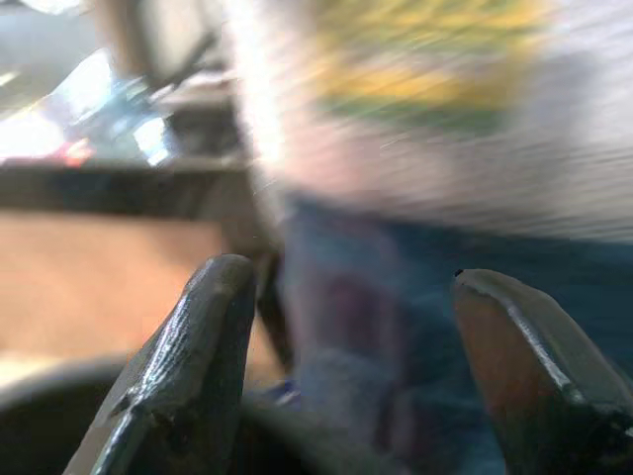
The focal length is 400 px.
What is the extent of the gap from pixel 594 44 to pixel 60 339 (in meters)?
1.008

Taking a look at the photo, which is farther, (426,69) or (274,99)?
(274,99)

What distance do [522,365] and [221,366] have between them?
52mm

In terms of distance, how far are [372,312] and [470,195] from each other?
0.149 meters

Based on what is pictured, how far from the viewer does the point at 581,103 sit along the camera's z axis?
145 mm

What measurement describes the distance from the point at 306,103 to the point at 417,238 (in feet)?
0.335

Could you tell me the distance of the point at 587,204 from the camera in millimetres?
180

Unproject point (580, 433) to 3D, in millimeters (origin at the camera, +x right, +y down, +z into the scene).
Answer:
(38, 29, 58)

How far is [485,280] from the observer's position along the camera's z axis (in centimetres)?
8.8

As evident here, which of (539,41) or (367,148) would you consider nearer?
(539,41)

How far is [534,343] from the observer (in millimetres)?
67

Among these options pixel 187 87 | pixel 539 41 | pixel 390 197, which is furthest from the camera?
pixel 187 87

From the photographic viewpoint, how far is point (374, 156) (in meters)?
0.194

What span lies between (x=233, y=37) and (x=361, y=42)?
0.220 feet

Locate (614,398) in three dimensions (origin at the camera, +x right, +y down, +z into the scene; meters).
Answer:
(0.042, 0.023, 0.057)

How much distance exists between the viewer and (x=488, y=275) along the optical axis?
3.52 inches

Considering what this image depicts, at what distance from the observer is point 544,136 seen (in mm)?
158

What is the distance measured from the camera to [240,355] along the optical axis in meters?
0.082

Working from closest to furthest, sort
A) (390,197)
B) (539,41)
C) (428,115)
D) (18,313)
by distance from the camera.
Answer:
(539,41), (428,115), (390,197), (18,313)

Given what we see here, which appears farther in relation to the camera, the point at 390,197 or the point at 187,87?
the point at 187,87

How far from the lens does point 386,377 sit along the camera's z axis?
380 millimetres

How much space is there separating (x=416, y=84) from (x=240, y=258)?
105 mm

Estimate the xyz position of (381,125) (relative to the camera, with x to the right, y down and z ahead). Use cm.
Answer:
(2.7, -4.9, 17.7)
